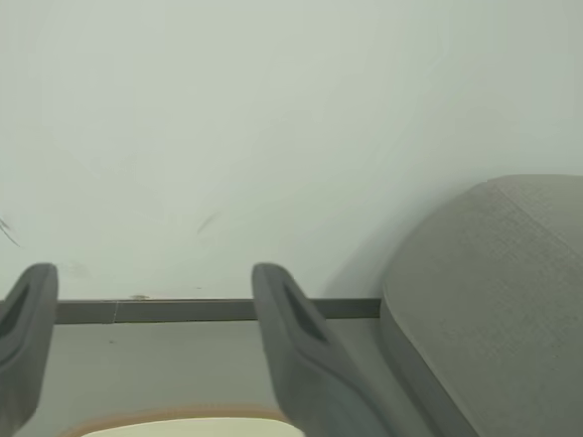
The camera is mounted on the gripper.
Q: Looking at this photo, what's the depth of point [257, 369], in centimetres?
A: 68.5 centimeters
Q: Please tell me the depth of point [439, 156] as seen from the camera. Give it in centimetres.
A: 68.8 centimeters
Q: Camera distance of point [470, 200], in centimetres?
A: 67.0 centimeters
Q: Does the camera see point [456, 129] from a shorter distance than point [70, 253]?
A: no
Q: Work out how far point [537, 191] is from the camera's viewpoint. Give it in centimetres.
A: 64.3 centimeters
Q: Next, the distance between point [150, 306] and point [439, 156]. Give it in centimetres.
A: 42.8 centimeters
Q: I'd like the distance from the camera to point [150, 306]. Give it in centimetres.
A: 66.3 centimeters
